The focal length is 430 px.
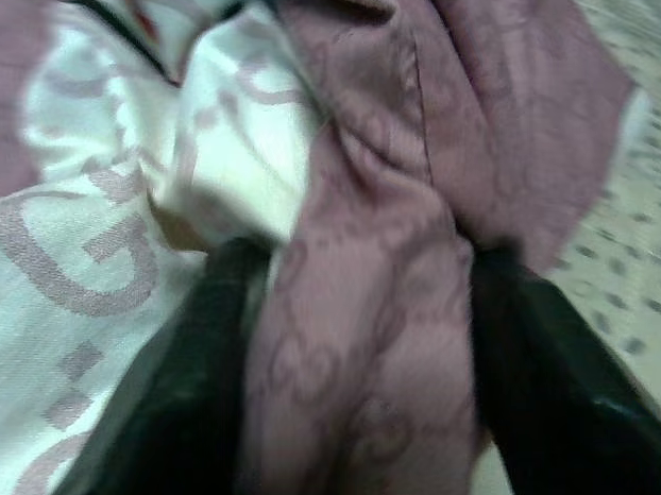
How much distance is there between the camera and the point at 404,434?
67mm

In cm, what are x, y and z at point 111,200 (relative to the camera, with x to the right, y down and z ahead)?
(-4.8, -1.0, 9.4)

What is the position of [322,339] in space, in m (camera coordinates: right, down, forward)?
(-0.001, 0.013, 0.064)

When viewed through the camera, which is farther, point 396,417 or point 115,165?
point 115,165

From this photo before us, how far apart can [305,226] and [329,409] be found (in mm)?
30

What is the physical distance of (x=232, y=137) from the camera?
8.9 cm

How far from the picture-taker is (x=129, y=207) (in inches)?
3.71

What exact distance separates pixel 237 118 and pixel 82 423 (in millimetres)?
65

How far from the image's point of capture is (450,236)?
3.12 inches

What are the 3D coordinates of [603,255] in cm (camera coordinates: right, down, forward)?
(10.7, 0.3, 17.1)

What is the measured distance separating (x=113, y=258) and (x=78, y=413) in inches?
1.17

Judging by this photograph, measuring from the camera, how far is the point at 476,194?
3.28 inches

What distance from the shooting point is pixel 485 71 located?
9.1 centimetres

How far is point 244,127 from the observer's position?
0.292 feet

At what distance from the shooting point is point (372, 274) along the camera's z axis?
69 mm

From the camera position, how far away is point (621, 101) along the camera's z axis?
0.17 metres

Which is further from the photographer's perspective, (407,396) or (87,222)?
(87,222)

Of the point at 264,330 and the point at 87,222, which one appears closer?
the point at 264,330

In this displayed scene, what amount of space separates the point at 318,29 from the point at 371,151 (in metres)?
0.03

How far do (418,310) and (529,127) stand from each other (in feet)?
0.22

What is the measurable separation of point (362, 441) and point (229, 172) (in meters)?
0.06
